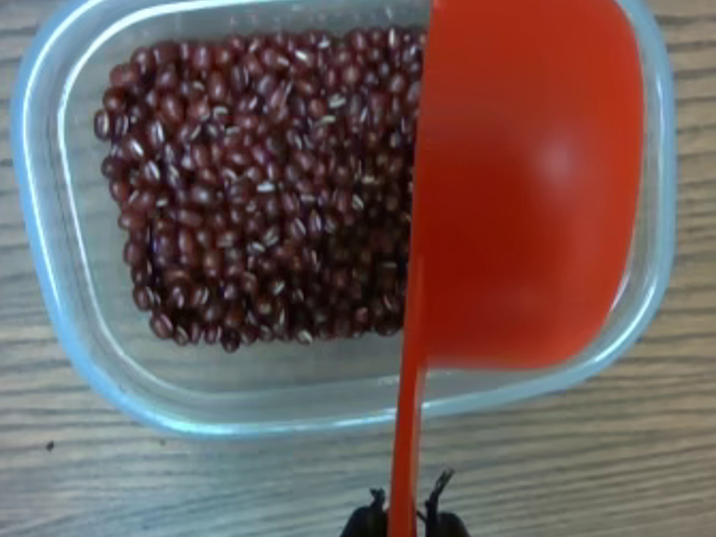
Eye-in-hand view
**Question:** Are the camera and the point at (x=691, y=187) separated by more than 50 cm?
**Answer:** nope

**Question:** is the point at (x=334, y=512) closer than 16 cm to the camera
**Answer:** nope

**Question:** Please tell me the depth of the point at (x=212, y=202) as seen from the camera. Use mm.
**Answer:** 200 mm

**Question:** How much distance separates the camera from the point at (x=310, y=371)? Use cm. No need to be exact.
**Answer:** 25 cm

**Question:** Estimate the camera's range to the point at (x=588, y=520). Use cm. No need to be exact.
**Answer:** 27 cm

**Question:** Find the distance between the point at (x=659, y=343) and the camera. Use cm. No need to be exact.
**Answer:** 26 cm

